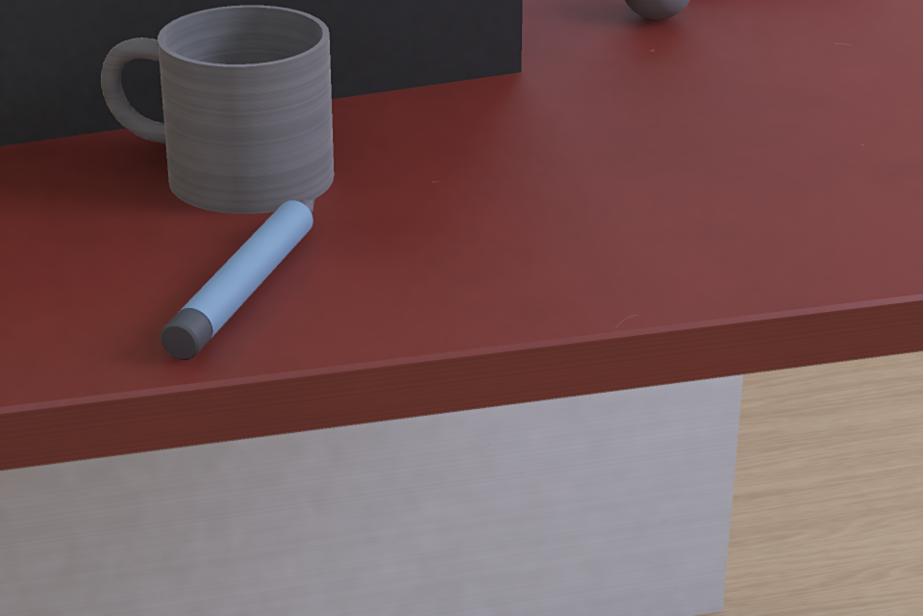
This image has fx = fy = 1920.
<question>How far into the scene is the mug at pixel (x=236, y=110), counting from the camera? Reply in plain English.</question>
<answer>Close to 89 cm.</answer>
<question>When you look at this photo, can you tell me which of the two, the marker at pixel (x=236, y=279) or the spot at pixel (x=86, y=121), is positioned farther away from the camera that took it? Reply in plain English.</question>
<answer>I think the spot at pixel (x=86, y=121).</answer>
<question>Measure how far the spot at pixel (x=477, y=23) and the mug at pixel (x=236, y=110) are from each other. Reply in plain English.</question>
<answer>Estimated: 21 cm.</answer>
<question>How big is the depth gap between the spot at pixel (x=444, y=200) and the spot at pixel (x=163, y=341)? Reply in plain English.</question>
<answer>About 14 cm.</answer>
